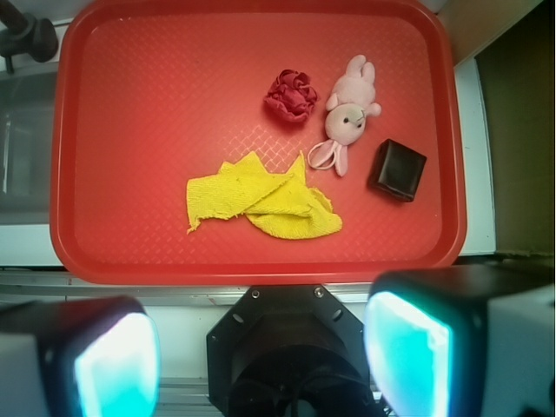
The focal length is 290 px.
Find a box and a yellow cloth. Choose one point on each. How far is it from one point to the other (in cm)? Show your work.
Box: pixel (398, 170), depth ≈ 26.4 cm
Yellow cloth: pixel (260, 200), depth ≈ 27.0 cm
Difference across the image ≈ 13.2 cm
Depth difference = 27.0 - 26.4 = 0.6 cm
Total distance = √(difference across the image² + depth difference²) = √(13.2² + 0.6²) = 13.2 cm
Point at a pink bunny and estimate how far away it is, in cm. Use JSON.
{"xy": [351, 115], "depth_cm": 25.4}
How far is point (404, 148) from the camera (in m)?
0.27
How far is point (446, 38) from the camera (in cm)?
28.7
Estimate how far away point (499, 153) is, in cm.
28.6
